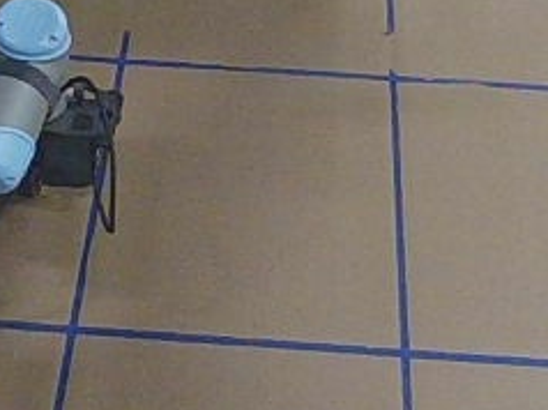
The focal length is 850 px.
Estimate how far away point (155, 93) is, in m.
1.22
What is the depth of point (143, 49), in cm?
126.6
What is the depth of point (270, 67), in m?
1.25
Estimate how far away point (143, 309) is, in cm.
103.6
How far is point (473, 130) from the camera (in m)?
1.19
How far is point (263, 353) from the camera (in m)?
1.01
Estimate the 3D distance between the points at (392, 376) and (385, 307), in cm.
8.4
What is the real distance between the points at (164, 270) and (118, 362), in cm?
12.4
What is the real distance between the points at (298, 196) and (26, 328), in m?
0.38
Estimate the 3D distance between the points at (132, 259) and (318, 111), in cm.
33.3
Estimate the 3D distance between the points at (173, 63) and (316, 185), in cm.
28.4
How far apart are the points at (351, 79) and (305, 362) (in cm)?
42.0
